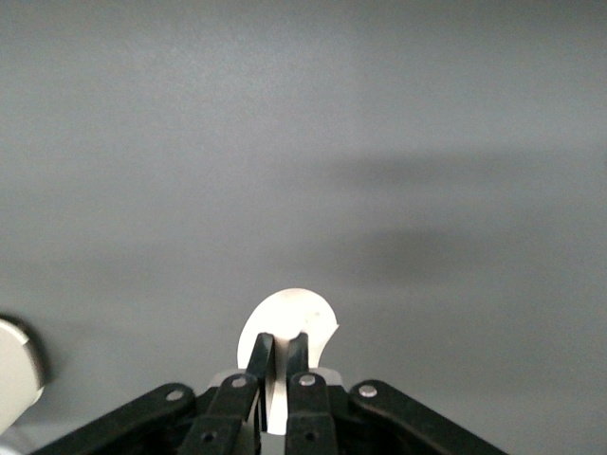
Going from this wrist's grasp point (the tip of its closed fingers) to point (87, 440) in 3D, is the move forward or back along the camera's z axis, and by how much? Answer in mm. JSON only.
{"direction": "back", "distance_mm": 71}

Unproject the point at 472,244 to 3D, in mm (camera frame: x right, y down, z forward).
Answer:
(183, 14, 403)

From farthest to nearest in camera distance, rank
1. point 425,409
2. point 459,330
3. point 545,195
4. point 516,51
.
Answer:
point 459,330 → point 545,195 → point 516,51 → point 425,409

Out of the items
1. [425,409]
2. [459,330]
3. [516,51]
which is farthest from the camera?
[459,330]

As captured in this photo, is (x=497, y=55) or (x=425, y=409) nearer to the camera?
(x=425, y=409)

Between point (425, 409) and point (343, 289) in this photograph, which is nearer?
point (425, 409)

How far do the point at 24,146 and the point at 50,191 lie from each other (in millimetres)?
51

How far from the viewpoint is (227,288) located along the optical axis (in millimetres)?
430

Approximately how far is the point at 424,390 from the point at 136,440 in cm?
44.8

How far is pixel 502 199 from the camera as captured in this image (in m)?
0.385

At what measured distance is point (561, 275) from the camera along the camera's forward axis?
412 millimetres

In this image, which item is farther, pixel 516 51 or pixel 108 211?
pixel 108 211

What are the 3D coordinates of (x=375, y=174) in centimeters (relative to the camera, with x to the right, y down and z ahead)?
(7.1, -5.9, 38.1)

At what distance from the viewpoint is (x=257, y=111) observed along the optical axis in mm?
364

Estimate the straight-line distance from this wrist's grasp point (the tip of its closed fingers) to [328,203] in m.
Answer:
0.249

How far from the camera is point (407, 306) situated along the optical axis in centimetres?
43.1

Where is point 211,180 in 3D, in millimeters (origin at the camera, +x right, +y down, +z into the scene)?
(-100, -54, 388)

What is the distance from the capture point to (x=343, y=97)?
35.7cm

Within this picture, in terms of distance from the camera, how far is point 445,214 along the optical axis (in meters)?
0.393

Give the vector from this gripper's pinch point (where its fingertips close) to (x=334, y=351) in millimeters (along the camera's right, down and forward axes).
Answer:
(45, 86, 289)

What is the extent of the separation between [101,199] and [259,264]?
0.186m

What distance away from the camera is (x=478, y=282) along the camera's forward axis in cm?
41.8

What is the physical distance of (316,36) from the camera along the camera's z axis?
0.341 meters

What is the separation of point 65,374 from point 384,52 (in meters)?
0.545

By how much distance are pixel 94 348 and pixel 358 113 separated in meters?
0.429

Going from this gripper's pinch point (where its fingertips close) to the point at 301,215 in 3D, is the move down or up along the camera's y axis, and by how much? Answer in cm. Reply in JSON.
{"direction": "up", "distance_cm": 7.9}
